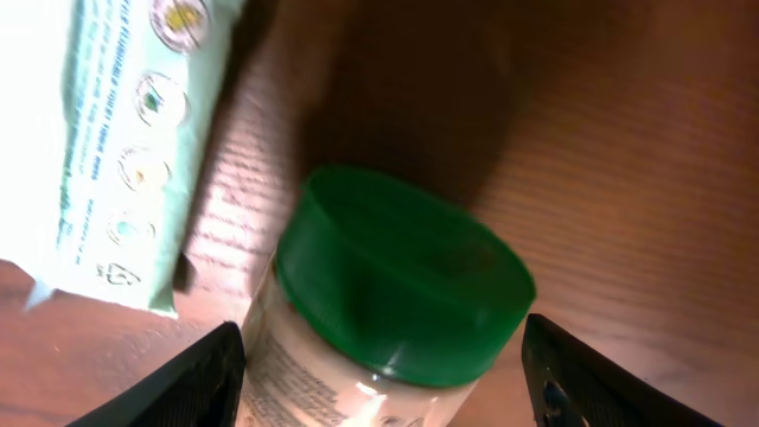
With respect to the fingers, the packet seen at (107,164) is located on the left.
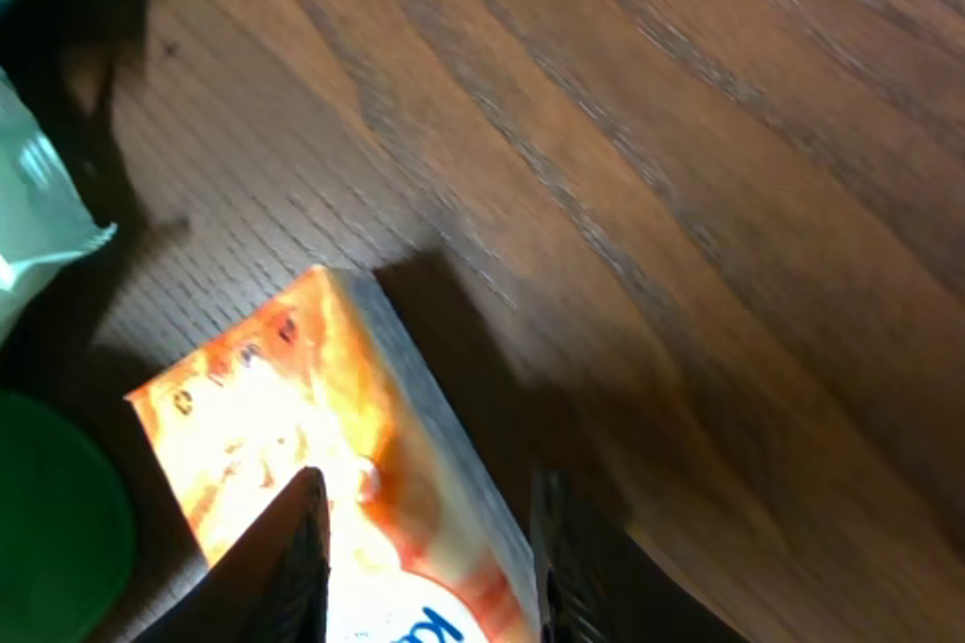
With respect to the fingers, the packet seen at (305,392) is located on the left.
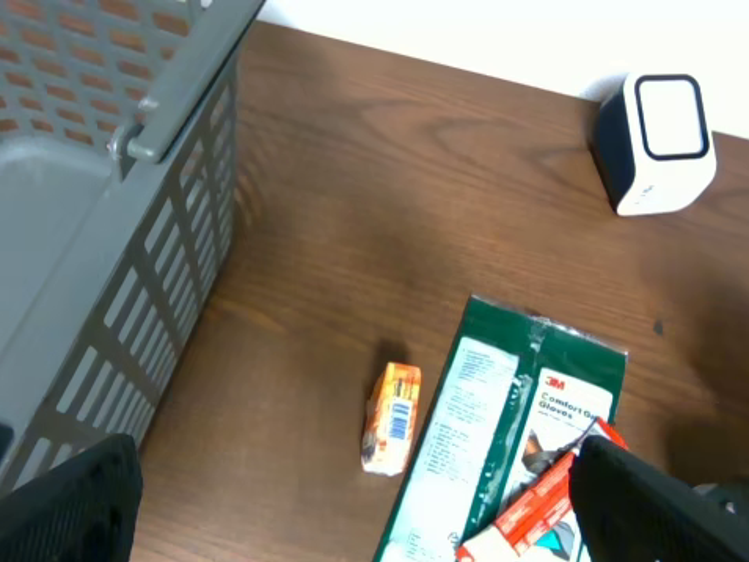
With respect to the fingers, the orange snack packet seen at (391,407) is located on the right.
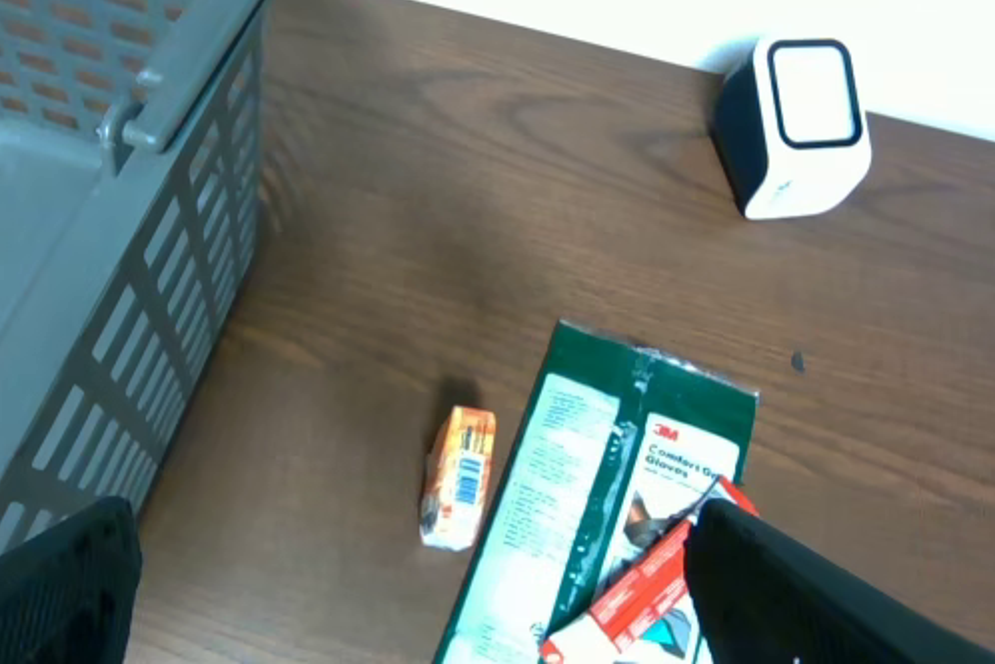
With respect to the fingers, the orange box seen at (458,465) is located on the right.
